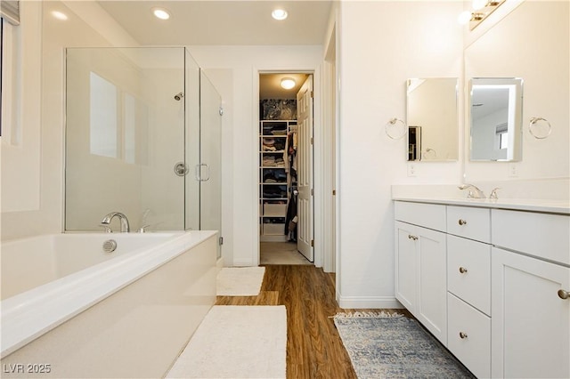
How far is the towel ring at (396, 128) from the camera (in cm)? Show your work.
Opposite edges: (395, 117), (395, 140)
True span ~ 17.3 cm
Span in the image = 140 - 117 = 23 px
Focal length ~ 270 px
Depth = focal length * true span / span in the image = 270 * 17.3 / 23 = 203.1 cm
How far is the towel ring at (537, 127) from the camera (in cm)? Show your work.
Opposite edges: (528, 128), (551, 128)
True span ~ 12.6 cm
Span in the image = 551 - 528 = 23 px
Depth = focal length * true span / span in the image = 270 * 12.6 / 23 = 147.9 cm
